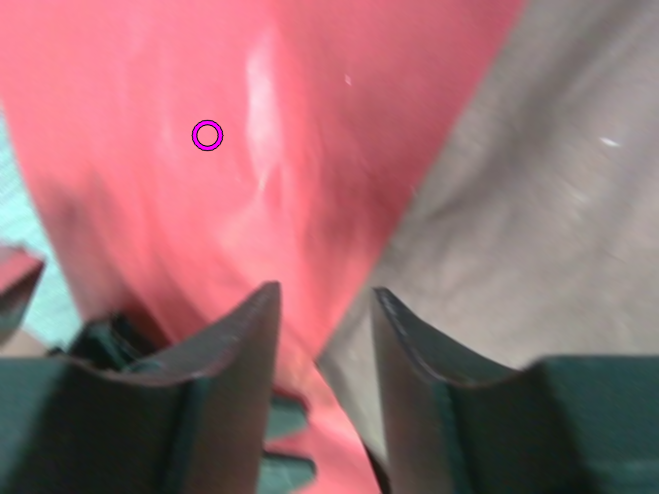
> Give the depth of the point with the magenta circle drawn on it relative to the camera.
19.5 cm.
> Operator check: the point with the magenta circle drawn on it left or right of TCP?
Left.
